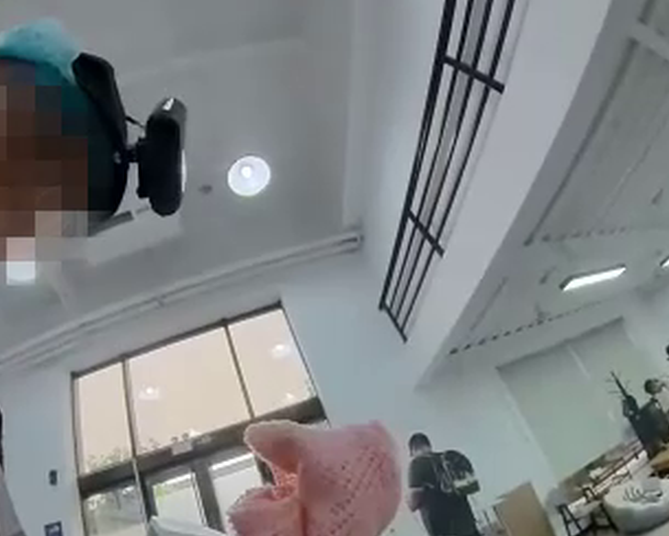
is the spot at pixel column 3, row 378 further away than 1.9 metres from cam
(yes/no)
Yes
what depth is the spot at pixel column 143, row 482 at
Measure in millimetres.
About 3120 millimetres
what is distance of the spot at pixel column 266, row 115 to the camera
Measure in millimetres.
About 4213 millimetres
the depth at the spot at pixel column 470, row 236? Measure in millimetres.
About 2695 millimetres
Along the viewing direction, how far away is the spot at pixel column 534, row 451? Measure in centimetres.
About 357.6 centimetres
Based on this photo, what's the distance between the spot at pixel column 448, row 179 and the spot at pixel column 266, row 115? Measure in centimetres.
About 239.9 centimetres
